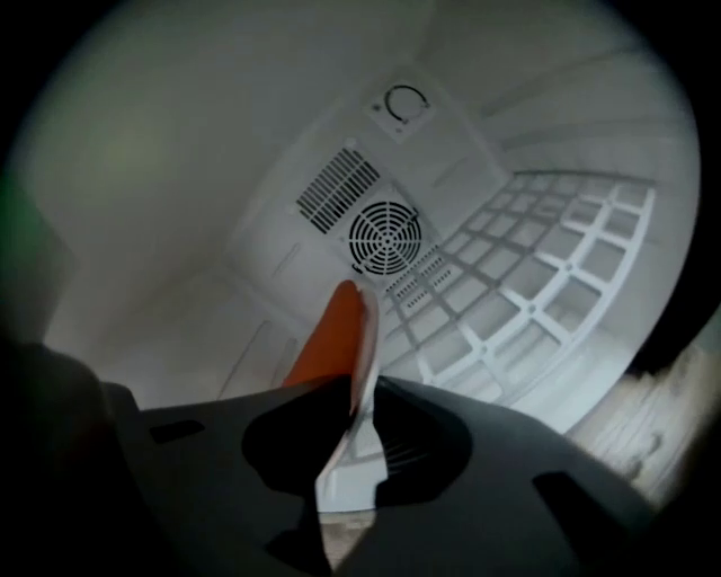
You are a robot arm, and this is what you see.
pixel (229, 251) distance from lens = 20.0 cm
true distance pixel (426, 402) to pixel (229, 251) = 27.2 cm
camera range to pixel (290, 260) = 20.5 cm
